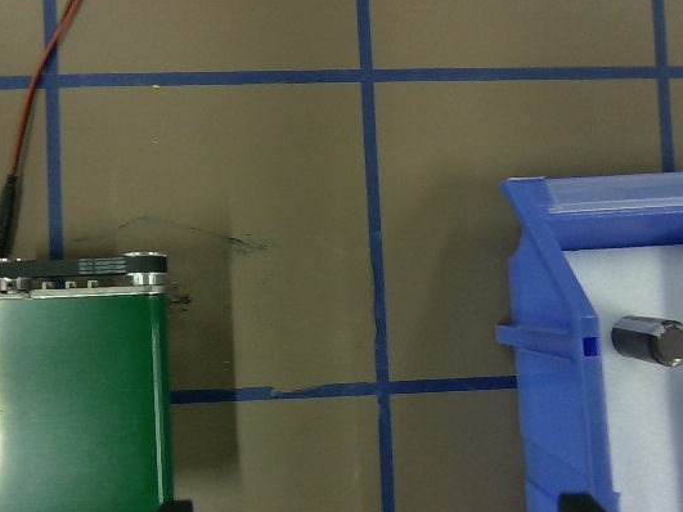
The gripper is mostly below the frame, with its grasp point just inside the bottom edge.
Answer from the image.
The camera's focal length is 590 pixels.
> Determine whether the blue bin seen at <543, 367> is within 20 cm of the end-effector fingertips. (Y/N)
N
